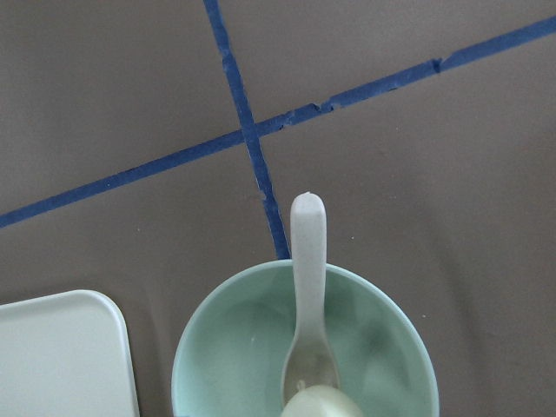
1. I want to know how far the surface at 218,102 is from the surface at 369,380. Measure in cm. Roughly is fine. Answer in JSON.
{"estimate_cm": 21}
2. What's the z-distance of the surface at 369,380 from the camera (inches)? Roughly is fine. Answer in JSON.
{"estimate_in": 9}
